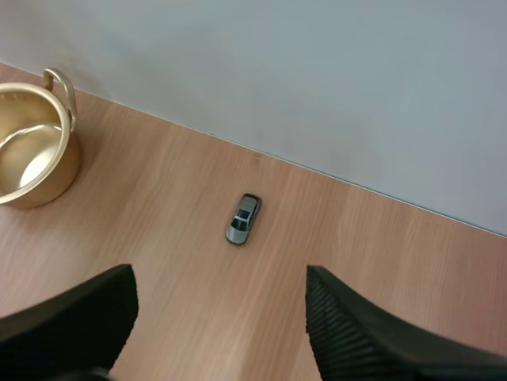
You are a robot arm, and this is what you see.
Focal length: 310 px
Checking: how far is the car from my camera right now? Measure in millimeters.
=> 376 mm
How wide must the gripper open to fit around the car? Measure in millimeters.
=> 24 mm
Along the viewing direction, how far away is the pot? Measure in millimeters.
=> 431 mm
How long is the car? Measure in millimeters.
=> 64 mm
